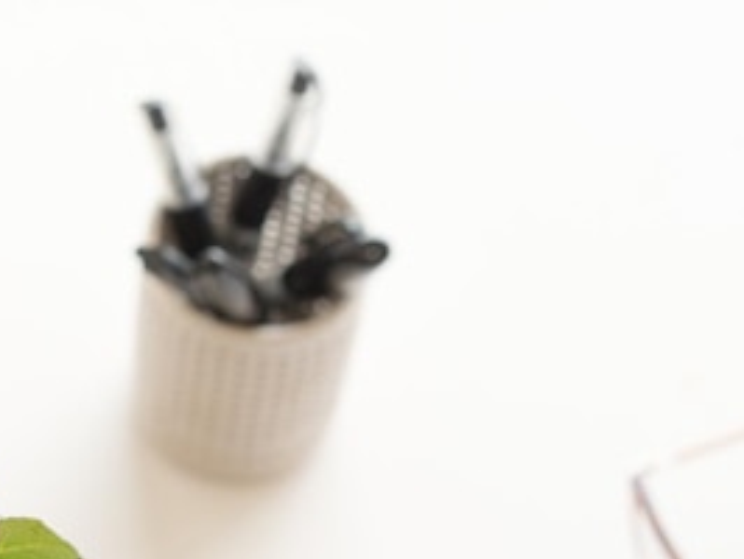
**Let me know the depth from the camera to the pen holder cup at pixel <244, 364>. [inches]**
In this image, the depth of the pen holder cup at pixel <244, 364> is roughly 39.3 inches.

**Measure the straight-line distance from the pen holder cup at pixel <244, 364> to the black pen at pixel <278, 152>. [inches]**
Taking depth into account, the pen holder cup at pixel <244, 364> and the black pen at pixel <278, 152> are 2.7 inches apart.

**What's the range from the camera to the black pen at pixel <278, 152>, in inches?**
The camera is separated from the black pen at pixel <278, 152> by 39.6 inches.

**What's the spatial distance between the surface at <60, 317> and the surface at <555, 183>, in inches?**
The real-world distance between the surface at <60, 317> and the surface at <555, 183> is approximately 7.3 inches.

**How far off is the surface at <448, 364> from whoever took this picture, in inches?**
The surface at <448, 364> has a depth from the camera of 42.7 inches.

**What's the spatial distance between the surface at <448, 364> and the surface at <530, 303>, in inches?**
The surface at <448, 364> and the surface at <530, 303> sit about 1.5 inches from each other.

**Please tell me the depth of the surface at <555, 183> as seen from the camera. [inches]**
In this image, the depth of the surface at <555, 183> is roughly 44.3 inches.

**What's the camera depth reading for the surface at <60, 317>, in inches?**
From the look of it, the surface at <60, 317> is 42.8 inches from the camera.

